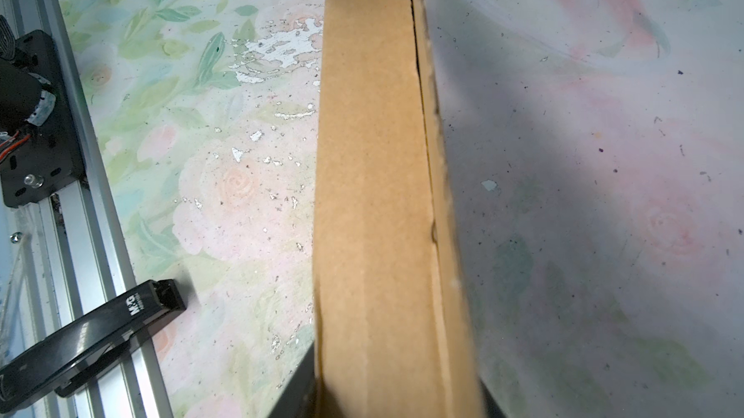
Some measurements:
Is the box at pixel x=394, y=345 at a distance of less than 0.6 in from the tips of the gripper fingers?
No
